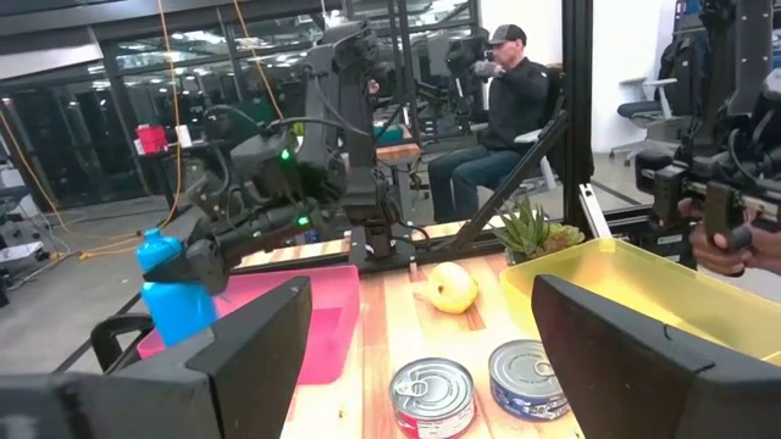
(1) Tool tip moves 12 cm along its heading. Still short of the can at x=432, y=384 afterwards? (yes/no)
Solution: yes
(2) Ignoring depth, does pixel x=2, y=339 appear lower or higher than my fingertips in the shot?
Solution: lower
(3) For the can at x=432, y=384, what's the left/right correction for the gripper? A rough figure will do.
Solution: right 0.03 m
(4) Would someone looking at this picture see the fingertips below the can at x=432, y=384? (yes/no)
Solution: no
